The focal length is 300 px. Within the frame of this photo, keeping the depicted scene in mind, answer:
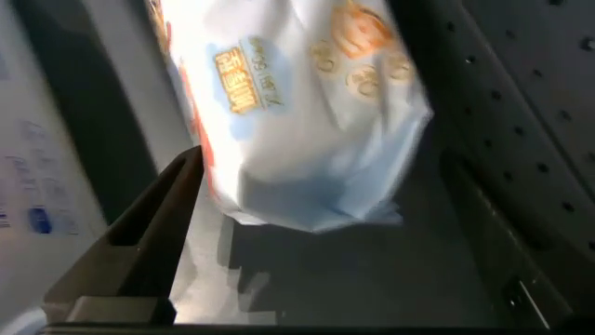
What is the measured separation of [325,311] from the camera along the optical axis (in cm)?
16.9

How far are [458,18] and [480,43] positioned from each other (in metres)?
0.02

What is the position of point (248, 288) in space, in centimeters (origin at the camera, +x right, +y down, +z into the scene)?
(-2.6, 6.7, 16.7)

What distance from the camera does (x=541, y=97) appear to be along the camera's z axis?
0.15 metres

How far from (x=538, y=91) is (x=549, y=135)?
0.03 meters

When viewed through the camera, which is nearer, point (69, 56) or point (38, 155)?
point (38, 155)

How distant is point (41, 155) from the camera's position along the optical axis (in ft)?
0.38

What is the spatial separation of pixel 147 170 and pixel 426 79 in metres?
0.19

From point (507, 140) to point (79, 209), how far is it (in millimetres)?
229

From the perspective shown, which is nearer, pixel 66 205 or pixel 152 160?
pixel 66 205

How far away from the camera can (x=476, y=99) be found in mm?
188

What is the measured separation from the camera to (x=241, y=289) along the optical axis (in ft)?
0.55

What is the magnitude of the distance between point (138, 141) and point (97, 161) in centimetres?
2.4

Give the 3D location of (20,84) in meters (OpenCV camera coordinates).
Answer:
(-0.112, -0.033, 0.123)

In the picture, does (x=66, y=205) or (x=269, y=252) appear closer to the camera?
(x=66, y=205)

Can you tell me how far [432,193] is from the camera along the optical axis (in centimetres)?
19.9

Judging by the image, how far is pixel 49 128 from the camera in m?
0.13

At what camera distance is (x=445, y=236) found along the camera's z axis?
194 millimetres

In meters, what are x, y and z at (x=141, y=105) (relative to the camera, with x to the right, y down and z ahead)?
(-0.091, -0.036, 0.180)

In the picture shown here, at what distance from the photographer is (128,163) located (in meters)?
0.17

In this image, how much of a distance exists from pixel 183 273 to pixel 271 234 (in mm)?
51
